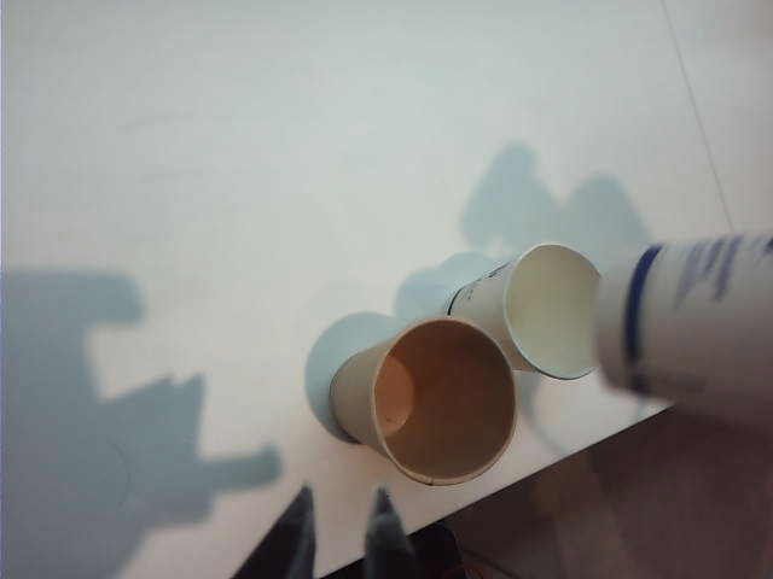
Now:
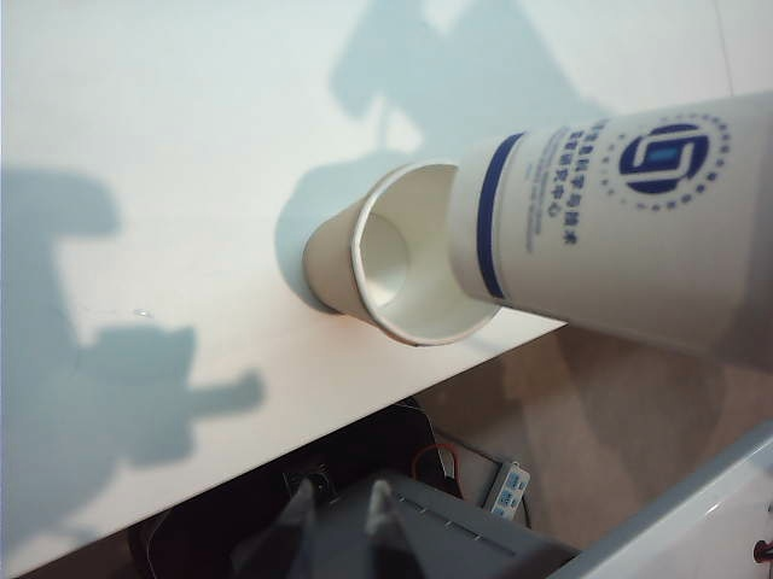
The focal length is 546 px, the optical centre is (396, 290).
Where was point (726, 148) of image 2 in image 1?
moved
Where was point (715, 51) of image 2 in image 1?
[713, 190]
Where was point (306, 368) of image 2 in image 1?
[330, 497]
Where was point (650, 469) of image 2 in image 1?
out of view
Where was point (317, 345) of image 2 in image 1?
[341, 474]
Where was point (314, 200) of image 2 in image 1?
[343, 337]
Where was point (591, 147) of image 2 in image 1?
moved
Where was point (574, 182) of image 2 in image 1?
moved
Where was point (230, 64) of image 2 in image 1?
[274, 223]
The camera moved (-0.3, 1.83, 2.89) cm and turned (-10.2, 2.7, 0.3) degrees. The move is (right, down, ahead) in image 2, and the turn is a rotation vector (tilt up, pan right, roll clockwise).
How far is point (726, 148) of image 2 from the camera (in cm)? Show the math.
Same point in image 1: it moved, so can't triangulate
Depth by eye ≈ 11.2 cm
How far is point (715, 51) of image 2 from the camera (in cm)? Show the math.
Same point in image 1: (713, 190)
Lens distortion: small
Without the rotation = (713, 190) rotated by (10.2, -2.7, -0.3) degrees = (693, 87)
Disparity in y = 87 - 51 = 36 px
Pixels from centre = 87 - 290 = -203 px
Depth = (focal length × move down - pixels from centre × move ahead) / disparity = (546 × 1.83 - (-203) × 2.89) / 36 = (999.18 - (-586.67)) / 36 = 1585.85 / 36 = 44.1 cm
